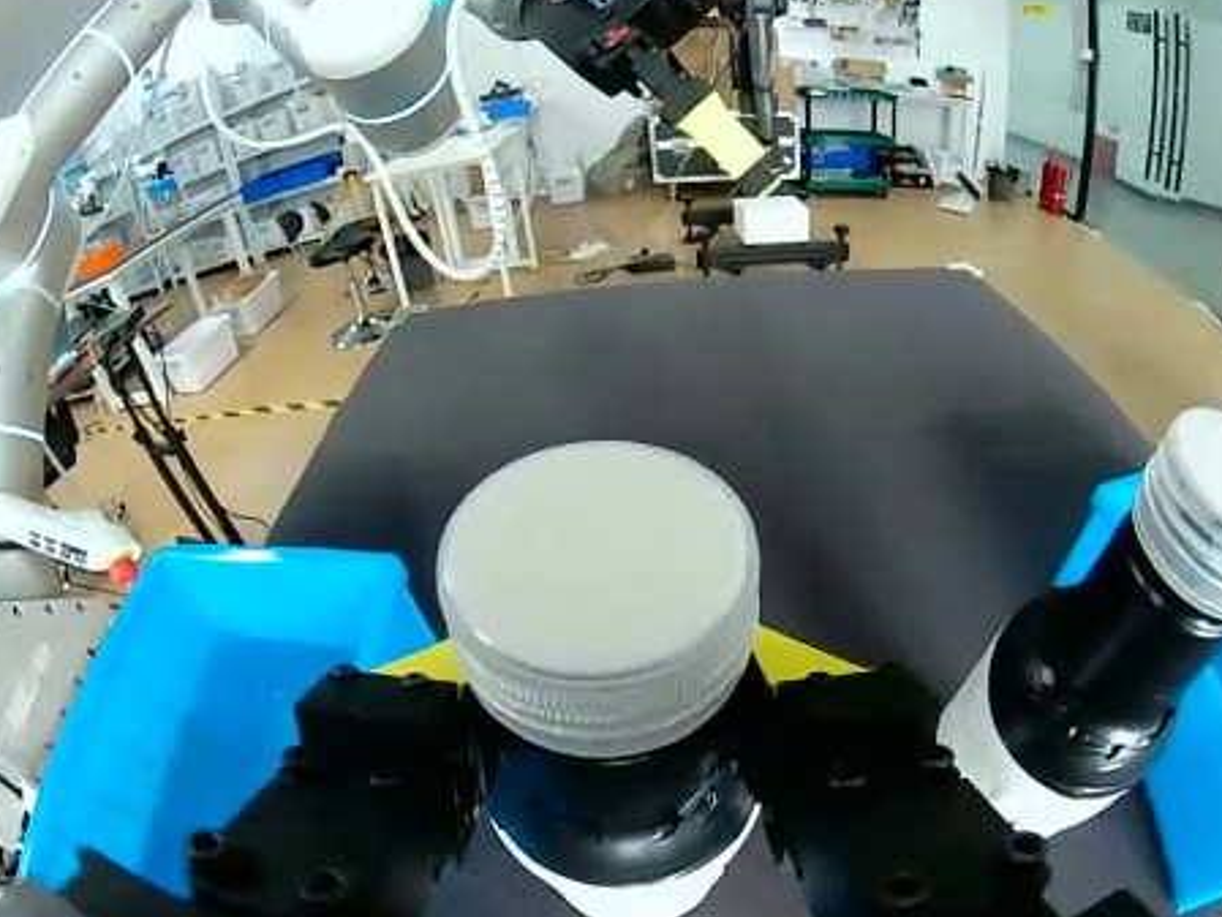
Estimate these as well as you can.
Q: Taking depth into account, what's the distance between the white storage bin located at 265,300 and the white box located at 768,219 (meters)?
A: The white box located at 768,219 lies at a distance from the white storage bin located at 265,300 of about 2.586 metres.
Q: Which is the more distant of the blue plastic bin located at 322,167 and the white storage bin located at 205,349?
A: Of the blue plastic bin located at 322,167 and the white storage bin located at 205,349, the camera is farther from the blue plastic bin.
